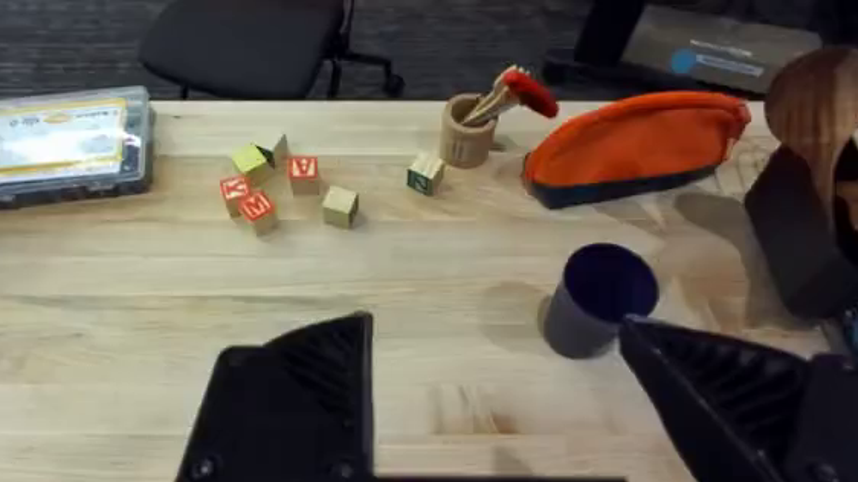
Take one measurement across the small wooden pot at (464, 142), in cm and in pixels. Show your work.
Physical size ~ 5.6 cm
Edges: (441, 128), (493, 132)
Size in pixels = sqrt((493 - 441)**2 + (132 - 128)**2) = 52 px
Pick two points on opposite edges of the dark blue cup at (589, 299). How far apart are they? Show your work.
Physical size ~ 11.0 cm
Edges: (544, 335), (642, 259)
Size in pixels = sqrt((642 - 544)**2 + (335 - 259)**2) = 124 px
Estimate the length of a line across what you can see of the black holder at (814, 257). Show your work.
Physical size ~ 15.3 cm
Edges: (774, 153), (842, 311)
Size in pixels = sqrt((842 - 774)**2 + (311 - 153)**2) = 172 px
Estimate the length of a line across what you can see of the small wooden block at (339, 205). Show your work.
Physical size ~ 3.8 cm
Edges: (334, 224), (345, 189)
Size in pixels = sqrt((345 - 334)**2 + (224 - 189)**2) = 37 px
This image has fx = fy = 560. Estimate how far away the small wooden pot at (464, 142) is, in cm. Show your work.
Distance from the camera = focal length * physical size / size in pixels = 560 * 5.6 / 52 = 60.3 cm
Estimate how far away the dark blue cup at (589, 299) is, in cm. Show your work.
Distance from the camera = focal length * physical size / size in pixels = 560 * 11.0 / 124 = 49.7 cm
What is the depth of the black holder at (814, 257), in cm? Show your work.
Distance from the camera = focal length * physical size / size in pixels = 560 * 15.3 / 172 = 49.8 cm
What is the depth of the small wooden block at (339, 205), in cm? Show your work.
Distance from the camera = focal length * physical size / size in pixels = 560 * 3.8 / 37 = 57.5 cm
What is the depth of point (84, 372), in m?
0.522
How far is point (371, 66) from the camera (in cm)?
196.0
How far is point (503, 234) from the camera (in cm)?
59.5
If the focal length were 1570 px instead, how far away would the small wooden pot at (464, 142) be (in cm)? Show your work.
Distance from the camera = focal length * physical size / size in pixels = 1570 * 5.6 / 52 = 169.1 cm
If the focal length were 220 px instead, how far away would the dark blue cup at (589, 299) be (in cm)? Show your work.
Distance from the camera = focal length * physical size / size in pixels = 220 * 11.0 / 124 = 19.5 cm
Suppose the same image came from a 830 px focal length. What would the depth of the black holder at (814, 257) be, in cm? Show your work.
Distance from the camera = focal length * physical size / size in pixels = 830 * 15.3 / 172 = 73.8 cm
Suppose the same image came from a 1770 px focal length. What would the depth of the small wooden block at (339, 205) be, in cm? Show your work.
Distance from the camera = focal length * physical size / size in pixels = 1770 * 3.8 / 37 = 181.8 cm
